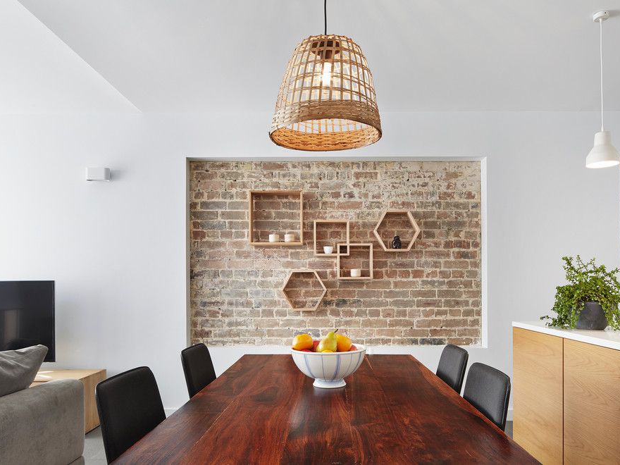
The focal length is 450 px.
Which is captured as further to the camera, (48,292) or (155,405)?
(48,292)

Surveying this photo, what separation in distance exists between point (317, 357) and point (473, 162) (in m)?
2.90

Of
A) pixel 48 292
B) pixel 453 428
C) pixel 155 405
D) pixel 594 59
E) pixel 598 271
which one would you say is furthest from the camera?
pixel 48 292

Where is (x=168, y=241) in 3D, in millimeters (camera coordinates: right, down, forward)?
(-1224, 76, 3929)

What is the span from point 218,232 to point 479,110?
2.52 m

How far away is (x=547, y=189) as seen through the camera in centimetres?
386

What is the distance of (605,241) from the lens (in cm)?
382

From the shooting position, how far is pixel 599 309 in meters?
2.29

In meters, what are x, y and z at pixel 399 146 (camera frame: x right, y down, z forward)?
(0.77, -0.74, 3.89)

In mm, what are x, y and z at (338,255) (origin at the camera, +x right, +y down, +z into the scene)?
(250, 200, 3922)

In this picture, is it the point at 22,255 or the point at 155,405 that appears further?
the point at 22,255

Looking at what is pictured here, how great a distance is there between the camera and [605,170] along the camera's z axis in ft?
12.6

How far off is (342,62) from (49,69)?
2604mm

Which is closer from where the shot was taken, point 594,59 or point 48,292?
point 594,59

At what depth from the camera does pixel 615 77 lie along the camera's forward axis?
125 inches

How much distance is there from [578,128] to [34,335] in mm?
4870

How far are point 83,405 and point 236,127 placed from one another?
2.45 metres

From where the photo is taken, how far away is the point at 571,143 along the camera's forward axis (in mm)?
3877

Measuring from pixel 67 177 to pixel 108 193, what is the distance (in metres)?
0.38

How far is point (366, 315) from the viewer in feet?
13.1

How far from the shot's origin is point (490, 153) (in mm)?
3879

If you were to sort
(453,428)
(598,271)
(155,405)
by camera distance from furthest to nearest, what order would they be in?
(598,271) > (155,405) > (453,428)

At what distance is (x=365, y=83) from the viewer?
167 cm
